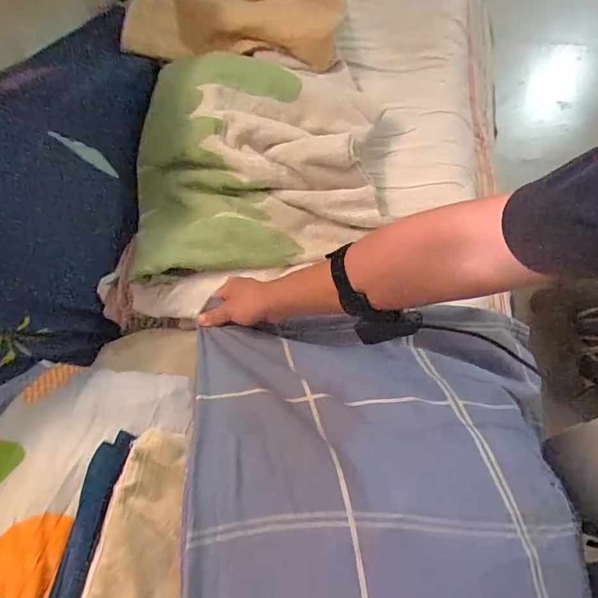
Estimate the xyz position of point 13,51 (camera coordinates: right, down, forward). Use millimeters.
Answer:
(-461, -399, 724)

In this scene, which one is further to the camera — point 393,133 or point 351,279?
point 393,133

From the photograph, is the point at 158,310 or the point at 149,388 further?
the point at 158,310

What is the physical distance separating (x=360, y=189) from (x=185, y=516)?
51.2cm

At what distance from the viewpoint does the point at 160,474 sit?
42.9 centimetres

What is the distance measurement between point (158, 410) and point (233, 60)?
60.0 centimetres

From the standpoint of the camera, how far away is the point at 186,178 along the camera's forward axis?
735 mm

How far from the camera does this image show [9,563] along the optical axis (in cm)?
41.7

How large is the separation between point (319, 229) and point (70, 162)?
395 mm

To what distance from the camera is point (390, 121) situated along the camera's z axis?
30.69 inches

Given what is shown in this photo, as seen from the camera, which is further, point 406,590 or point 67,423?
point 67,423

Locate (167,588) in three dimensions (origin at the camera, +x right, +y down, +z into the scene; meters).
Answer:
(-0.116, 0.255, 0.396)

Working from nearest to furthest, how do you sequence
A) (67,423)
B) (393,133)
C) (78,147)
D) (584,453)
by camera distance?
(67,423)
(584,453)
(78,147)
(393,133)

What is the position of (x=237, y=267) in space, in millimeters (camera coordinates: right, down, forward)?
(-93, -47, 680)

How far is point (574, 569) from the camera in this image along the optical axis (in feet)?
1.598

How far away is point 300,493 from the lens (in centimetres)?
42.9

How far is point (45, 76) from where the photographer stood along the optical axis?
0.694m

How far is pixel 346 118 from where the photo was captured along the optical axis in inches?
28.85

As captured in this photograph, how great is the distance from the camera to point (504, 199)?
1.168ft

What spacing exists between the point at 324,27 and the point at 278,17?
11.0cm

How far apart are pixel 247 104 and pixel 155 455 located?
1.860ft

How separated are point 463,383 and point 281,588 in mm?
315

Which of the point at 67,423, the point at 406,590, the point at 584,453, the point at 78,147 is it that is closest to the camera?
the point at 406,590
